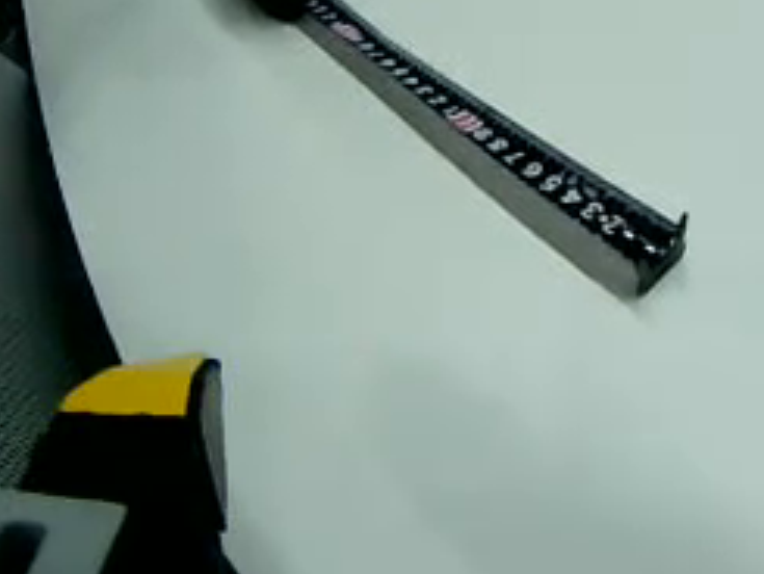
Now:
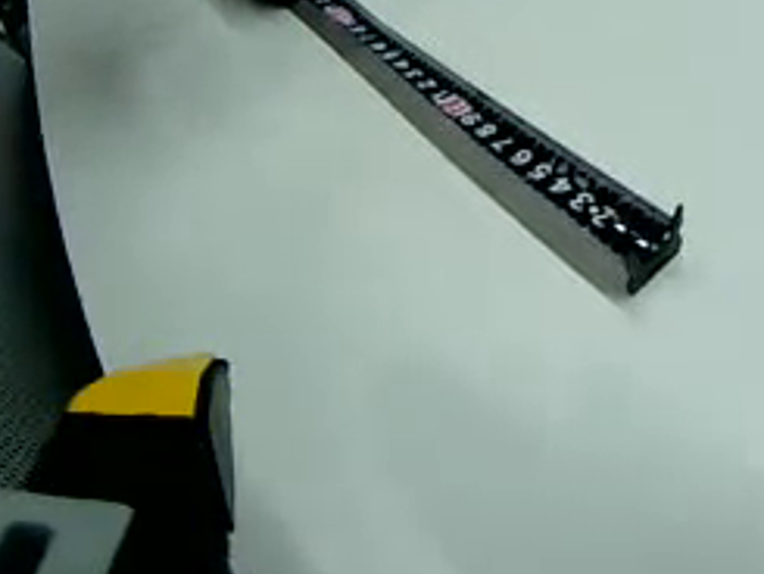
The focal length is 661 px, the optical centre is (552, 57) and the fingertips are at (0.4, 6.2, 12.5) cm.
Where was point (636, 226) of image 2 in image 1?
[644, 233]
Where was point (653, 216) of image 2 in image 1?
[659, 224]
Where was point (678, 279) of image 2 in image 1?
[683, 282]
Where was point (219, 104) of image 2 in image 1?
[226, 116]
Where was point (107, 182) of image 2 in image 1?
[117, 195]
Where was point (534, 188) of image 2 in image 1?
[546, 198]
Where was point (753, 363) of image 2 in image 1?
[754, 360]
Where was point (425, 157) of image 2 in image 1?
[436, 168]
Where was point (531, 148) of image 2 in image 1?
[542, 161]
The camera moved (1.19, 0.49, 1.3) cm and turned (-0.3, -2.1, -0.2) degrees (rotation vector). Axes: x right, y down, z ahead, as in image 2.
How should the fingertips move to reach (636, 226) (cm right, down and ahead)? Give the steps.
Match in image 1: (644, 233)
Lens distortion: small
With the camera's turn undone = (644, 233) rotated by (0.3, 2.1, 0.2) degrees = (668, 231)
Shift in x = 668 − 636 = 32 px
Pixels from centre = 668 − 552 = 116 px
Depth = (focal length × move right − pixels from centre × move ahead) ÷ shift = (661 × 1.19 − 116 × 1.3) ÷ 32 = (786.59 − 150.8) ÷ 32 = 635.79 ÷ 32 = 19.9 cm
Right of the camera = (x − centre x) × depth ÷ focal length = (636 − 552) × 19.9 ÷ 661 = 2.5 cm
Down from the camera = (y − centre y) × depth ÷ focal length = (226 − 57) × 19.9 ÷ 661 = 5.1 cm
From the fingertips = (right, down, depth) − fingertips = (2.5, 5.1, 19.9) − (0.4, 6.2, 12.5) = (2.1, -1.1, 7.4) cm
Between the fingers? no
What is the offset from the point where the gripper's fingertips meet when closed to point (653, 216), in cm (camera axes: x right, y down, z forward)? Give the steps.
Match in image 1: (659, 224)
Lens distortion: small
With the camera's turn undone = (659, 224) rotated by (0.3, 2.1, 0.2) degrees = (683, 222)
Shift in x = 683 − 653 = 30 px
Pixels from centre = 683 − 552 = 131 px
Depth = (focal length × move right − pixels from centre × move ahead) ÷ shift = (661 × 1.19 − 131 × 1.3) ÷ 30 = (786.59 − 170.3) ÷ 30 = 616.29 ÷ 30 = 20.5 cm
Right of the camera ≈ 3.2 cm
Down from the camera ≈ 5.1 cm
From the fingertips = (right, down, depth) − fingertips = (3.2, 5.1, 20.5) − (0.4, 6.2, 12.5) = (2.8, -1.1, 8.0) cm
Between the fingers? no
